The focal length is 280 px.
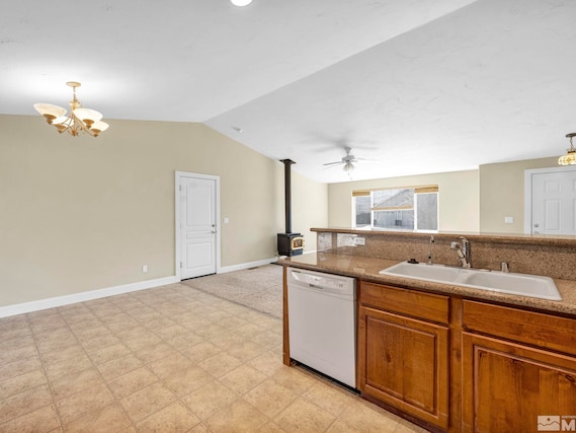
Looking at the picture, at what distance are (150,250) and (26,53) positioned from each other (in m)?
3.15

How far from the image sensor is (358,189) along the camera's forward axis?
324 inches

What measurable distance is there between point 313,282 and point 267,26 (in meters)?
2.06

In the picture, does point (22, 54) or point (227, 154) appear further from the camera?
point (227, 154)

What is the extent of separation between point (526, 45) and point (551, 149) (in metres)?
3.05

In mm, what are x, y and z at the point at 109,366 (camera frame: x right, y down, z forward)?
(-1510, 1267, 2287)

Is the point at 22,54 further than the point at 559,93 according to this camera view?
No

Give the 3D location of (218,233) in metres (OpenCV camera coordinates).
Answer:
(-1.43, 0.35, 5.61)

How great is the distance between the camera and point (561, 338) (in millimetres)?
1247

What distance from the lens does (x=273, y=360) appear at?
7.90 feet

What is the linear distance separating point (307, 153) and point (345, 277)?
4.62 m

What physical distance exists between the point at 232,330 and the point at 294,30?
9.72ft

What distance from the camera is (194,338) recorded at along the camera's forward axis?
9.24 ft

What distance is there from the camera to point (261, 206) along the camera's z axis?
6.57 m

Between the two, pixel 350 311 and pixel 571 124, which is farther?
pixel 571 124

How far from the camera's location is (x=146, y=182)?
4572mm

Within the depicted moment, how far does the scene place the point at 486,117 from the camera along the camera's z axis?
3.93 m

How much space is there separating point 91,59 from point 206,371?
2.81 meters

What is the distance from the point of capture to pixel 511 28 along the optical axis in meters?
2.46

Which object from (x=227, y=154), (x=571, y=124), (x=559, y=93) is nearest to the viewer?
(x=559, y=93)

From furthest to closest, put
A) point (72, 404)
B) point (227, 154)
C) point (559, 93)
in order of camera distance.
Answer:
point (227, 154) > point (559, 93) > point (72, 404)

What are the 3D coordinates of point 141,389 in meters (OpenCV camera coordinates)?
(-1.08, 1.27, 1.99)

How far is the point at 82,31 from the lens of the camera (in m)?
1.96
